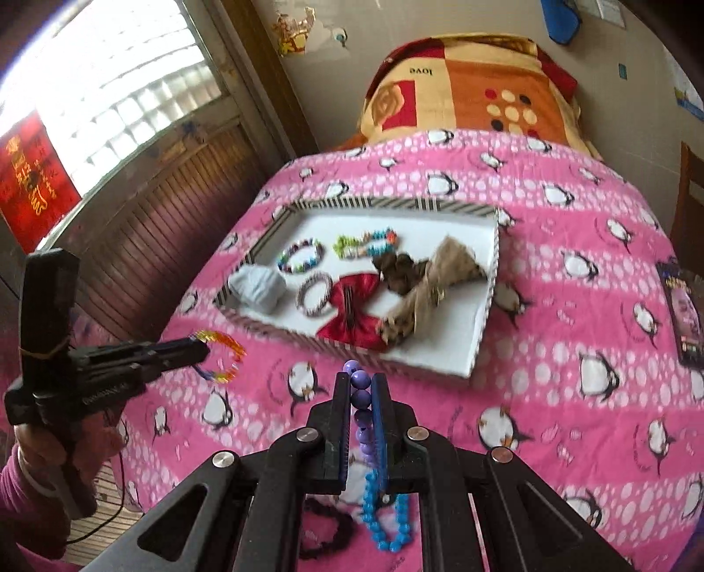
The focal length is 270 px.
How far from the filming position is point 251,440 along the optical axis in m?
0.24

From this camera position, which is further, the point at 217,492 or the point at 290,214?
the point at 290,214

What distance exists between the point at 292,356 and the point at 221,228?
518 mm

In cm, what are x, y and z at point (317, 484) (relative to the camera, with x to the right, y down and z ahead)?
(-1.0, 4.9, 6.5)

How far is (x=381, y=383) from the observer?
112 millimetres

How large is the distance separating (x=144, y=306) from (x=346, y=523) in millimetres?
565

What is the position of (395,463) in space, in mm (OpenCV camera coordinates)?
(12, 44, 69)

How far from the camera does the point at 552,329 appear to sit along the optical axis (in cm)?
21.6

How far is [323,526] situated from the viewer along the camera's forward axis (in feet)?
0.57

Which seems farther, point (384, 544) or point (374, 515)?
point (374, 515)

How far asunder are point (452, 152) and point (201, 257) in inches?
23.84

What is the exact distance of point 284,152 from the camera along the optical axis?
760 mm

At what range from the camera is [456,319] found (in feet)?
0.84

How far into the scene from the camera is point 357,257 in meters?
0.35

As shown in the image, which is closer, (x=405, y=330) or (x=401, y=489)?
(x=401, y=489)

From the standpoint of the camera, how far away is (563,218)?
28.0 centimetres

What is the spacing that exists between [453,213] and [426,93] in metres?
0.38
